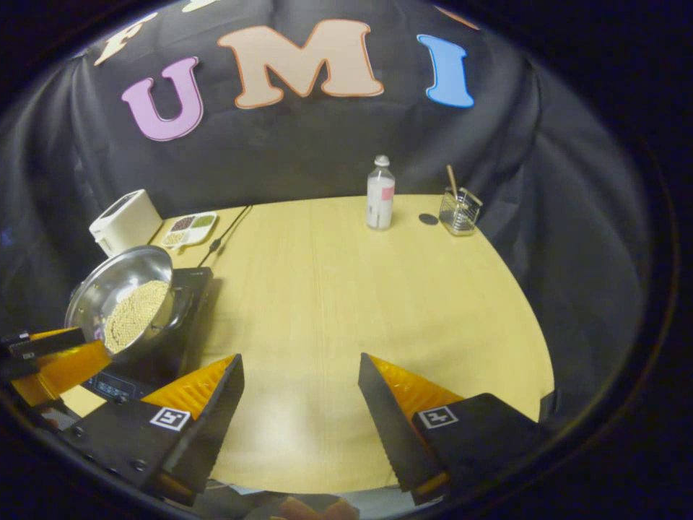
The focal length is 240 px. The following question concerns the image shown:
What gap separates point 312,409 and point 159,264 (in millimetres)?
372

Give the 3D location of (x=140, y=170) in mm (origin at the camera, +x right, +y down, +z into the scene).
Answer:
(-596, -321, 438)

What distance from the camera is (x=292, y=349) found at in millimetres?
318

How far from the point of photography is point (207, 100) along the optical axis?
1.231 ft

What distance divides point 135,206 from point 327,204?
1.881 ft

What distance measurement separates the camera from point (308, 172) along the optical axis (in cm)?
59.9

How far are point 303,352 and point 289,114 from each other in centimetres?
59.1

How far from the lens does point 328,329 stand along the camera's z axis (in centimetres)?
34.8

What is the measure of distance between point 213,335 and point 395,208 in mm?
565

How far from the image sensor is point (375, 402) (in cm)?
10.8

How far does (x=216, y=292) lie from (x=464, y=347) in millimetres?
464

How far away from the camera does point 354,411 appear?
245mm

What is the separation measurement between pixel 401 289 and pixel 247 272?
304 millimetres

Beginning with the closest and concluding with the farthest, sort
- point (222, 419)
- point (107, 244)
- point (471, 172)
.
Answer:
1. point (222, 419)
2. point (107, 244)
3. point (471, 172)

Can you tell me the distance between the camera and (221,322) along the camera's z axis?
1.138 feet

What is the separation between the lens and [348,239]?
0.522m

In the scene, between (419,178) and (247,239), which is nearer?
(247,239)

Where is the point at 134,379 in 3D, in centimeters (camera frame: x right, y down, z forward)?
(-28.0, 19.1, 17.5)

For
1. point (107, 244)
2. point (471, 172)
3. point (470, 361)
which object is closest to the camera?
point (470, 361)

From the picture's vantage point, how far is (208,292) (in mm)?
397

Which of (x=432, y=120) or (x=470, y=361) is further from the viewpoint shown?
(x=432, y=120)

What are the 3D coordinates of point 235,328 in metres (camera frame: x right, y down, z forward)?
(-0.181, 0.132, 0.339)
